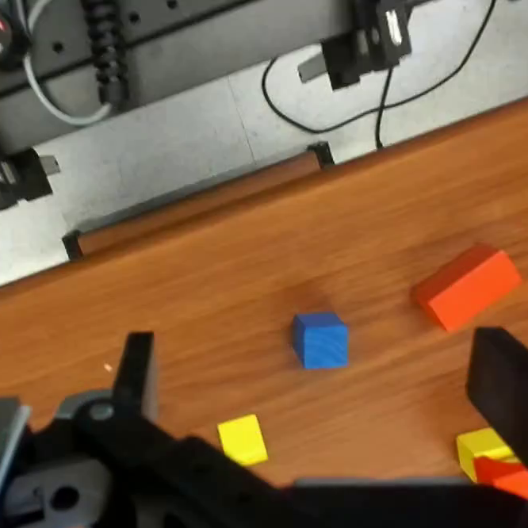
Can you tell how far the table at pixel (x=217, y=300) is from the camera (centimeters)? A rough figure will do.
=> It's roughly 42 centimeters from the lens.
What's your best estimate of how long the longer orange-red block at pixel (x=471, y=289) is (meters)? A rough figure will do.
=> 0.07 meters, roughly.
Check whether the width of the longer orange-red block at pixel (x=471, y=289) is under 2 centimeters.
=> Nope.
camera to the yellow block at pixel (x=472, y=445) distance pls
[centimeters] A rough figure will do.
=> I'd estimate 45 centimeters.
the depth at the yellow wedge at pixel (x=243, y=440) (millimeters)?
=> About 436 millimeters.
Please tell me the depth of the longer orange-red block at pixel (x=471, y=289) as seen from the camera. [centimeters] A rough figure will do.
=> 40 centimeters, roughly.
